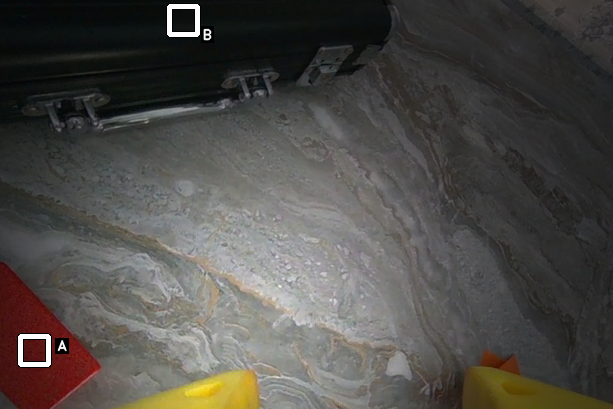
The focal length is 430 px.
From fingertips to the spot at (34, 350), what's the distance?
Around 16.8cm, I'd say.

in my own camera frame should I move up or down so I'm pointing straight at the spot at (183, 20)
Go up.

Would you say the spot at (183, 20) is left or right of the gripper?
Should be left.

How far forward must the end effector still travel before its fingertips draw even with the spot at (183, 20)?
About 14.7cm.

